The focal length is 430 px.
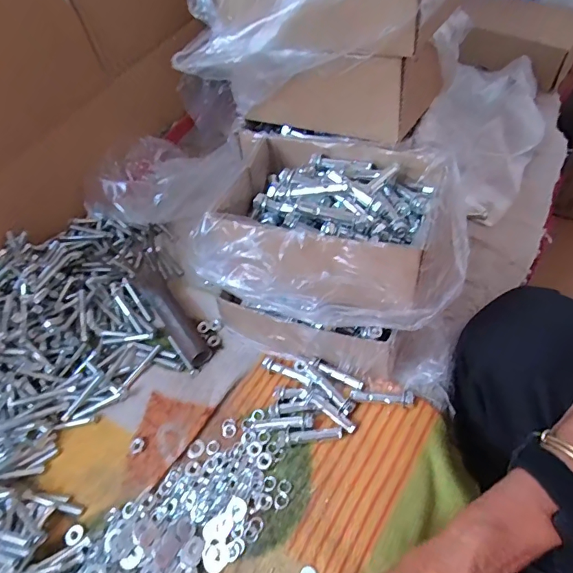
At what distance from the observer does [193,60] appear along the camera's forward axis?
1.057 feet

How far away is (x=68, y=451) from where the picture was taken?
0.414 meters

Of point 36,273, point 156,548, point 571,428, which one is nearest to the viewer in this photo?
point 571,428

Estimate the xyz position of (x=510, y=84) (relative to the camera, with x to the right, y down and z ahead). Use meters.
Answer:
(0.304, -0.274, 0.584)

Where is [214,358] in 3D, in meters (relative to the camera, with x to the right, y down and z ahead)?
(-0.075, 0.075, 0.450)

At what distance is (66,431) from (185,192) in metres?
0.332

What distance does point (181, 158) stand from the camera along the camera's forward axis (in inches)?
25.10

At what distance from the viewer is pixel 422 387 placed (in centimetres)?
40.3

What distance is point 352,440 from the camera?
1.250 ft

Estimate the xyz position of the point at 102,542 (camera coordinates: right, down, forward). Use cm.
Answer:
(-14.9, 20.7, 34.9)

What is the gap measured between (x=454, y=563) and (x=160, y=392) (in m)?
0.298

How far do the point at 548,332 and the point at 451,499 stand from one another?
0.546 feet

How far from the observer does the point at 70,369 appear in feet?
1.505

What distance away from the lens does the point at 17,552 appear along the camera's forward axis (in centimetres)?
33.7

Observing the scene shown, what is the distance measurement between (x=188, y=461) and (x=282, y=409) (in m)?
0.097

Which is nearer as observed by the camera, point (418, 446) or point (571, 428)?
point (571, 428)

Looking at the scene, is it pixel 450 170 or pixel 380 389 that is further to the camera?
pixel 380 389

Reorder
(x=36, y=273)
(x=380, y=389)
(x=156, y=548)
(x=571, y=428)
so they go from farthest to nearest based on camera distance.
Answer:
1. (x=36, y=273)
2. (x=380, y=389)
3. (x=156, y=548)
4. (x=571, y=428)

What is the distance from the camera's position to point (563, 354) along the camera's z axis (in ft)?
1.182

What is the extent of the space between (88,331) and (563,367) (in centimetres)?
46.1

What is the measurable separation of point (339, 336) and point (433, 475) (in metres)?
0.145

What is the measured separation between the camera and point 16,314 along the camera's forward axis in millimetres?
444
